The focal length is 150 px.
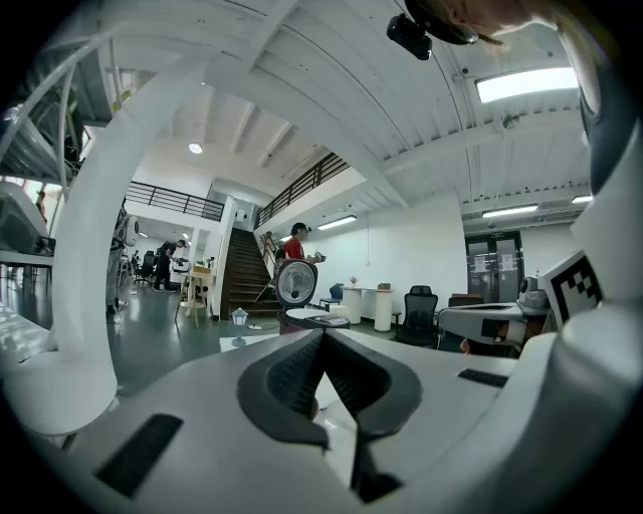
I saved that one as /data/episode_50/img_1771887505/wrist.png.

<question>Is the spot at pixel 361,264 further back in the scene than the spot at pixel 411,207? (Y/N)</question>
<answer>Y</answer>
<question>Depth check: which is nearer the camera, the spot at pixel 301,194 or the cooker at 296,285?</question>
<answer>the cooker at 296,285</answer>
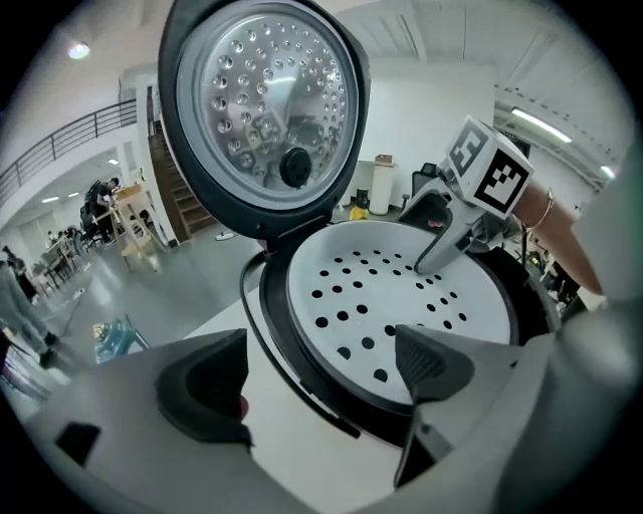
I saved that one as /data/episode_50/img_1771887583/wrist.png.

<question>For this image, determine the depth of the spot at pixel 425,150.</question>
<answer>approximately 167 cm</answer>
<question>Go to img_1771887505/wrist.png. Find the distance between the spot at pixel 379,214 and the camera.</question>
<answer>approximately 337 cm</answer>
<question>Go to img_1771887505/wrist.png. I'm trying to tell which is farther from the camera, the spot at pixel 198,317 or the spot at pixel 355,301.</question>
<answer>the spot at pixel 355,301</answer>
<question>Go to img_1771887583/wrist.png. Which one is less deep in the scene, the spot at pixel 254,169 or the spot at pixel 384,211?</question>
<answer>the spot at pixel 254,169</answer>
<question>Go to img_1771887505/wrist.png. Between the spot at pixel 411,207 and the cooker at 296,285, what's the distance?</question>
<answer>approximately 303 cm</answer>
